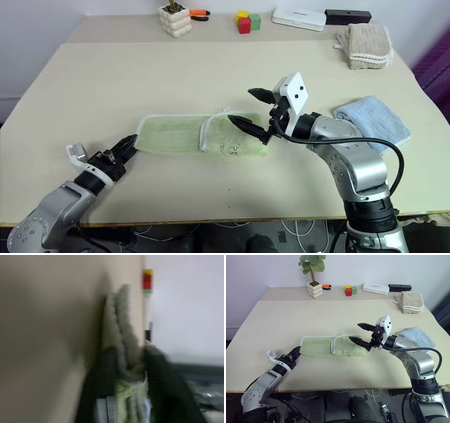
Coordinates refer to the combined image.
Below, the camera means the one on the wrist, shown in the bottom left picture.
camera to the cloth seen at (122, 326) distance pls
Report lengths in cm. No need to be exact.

10 cm

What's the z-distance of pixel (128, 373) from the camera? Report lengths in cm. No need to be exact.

9 cm

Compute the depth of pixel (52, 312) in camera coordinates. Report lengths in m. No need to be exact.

0.08 m

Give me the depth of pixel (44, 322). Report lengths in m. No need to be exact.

0.07 m

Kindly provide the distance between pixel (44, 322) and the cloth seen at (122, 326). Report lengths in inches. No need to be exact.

2 in

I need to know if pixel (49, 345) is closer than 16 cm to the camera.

Yes

